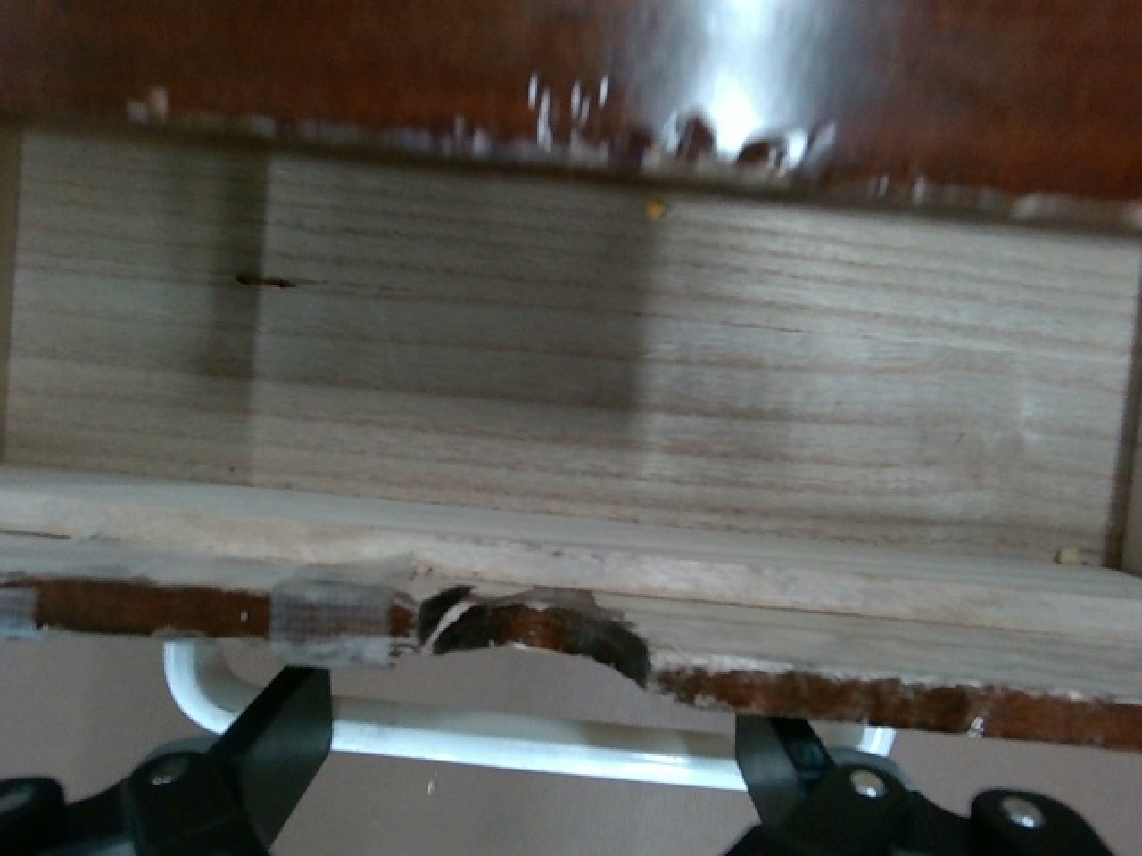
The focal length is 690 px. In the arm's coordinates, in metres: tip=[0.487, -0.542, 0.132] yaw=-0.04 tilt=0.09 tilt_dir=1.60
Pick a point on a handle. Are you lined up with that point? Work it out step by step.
Handle: at (534, 740)
Going straight down, the gripper lands at: (534, 688)
Gap right in the image ≈ 0.000 m
Gap up in the image ≈ -0.009 m
Image right, in the arm's axes = (cos(yaw), sin(yaw)) = (cos(-0.04), sin(-0.04)) = (0.999, -0.040)
Image up, in the arm's axes = (-sin(yaw), cos(yaw)) = (0.040, 0.999)
Move = gap right × image right + gap up × image up = 0.000 × (0.999, -0.040) + (-0.009) × (0.040, 0.999) = (0.000, -0.009) m
Target = tip + move = (0.487, -0.542) + (0.000, -0.009) = (0.487, -0.551) m
Length of the move = √(0.000² + (-0.009)²) = 0.009 m
Lined up (within 0.02 m)? 0.009 < 0.02, so yes
